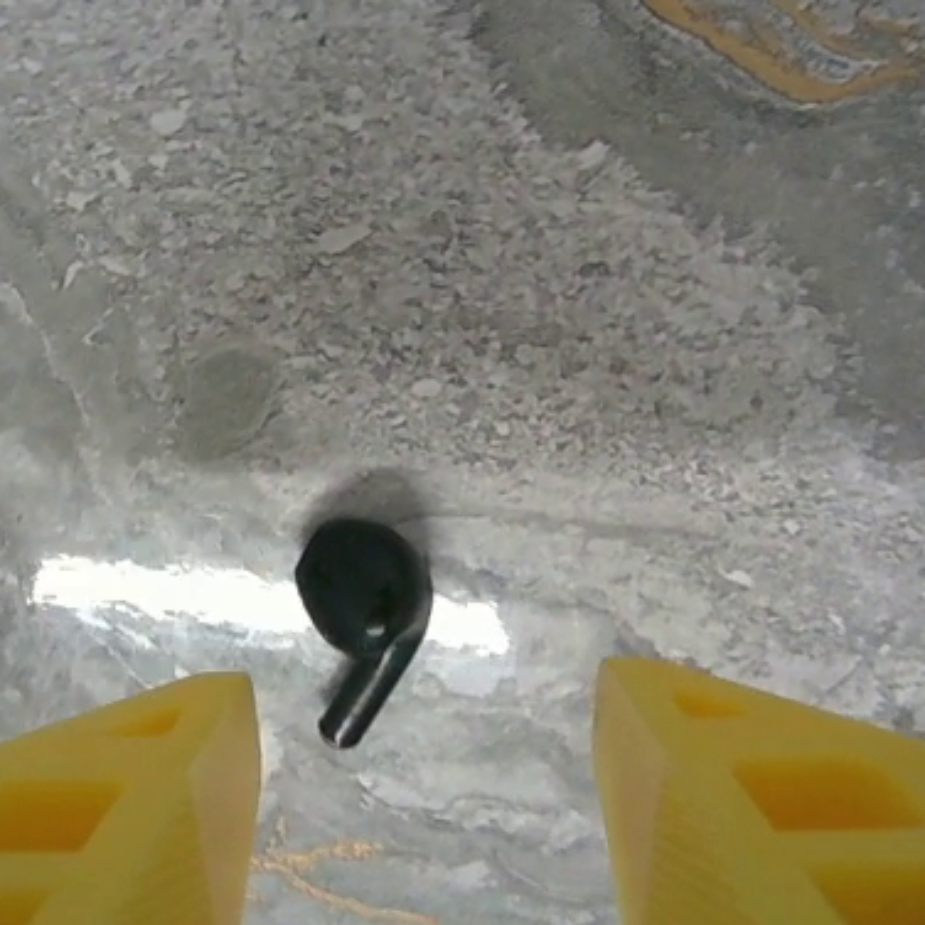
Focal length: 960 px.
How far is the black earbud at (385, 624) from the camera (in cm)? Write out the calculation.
Physical size ≈ 1.3 cm
Edge pixels: (322, 635), (429, 618)
Size in the image = √((429 - 322)² + (635 - 618)²) = 108 px
Distance = focal length × physical size / size in the image = 960 × 1.3 / 108 = 11.6 cm
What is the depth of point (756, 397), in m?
0.12
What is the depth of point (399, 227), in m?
0.11
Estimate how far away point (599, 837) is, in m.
0.14
